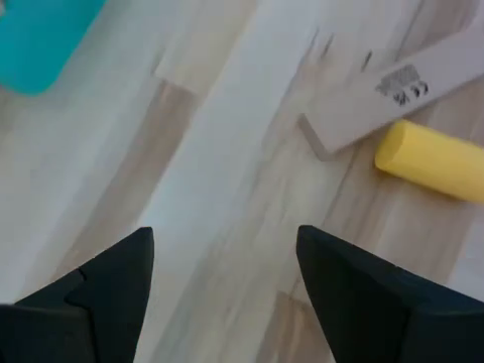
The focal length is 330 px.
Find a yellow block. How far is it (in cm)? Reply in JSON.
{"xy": [426, 156], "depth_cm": 17.3}
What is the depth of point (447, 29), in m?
0.214
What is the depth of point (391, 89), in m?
0.192
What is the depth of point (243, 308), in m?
0.187
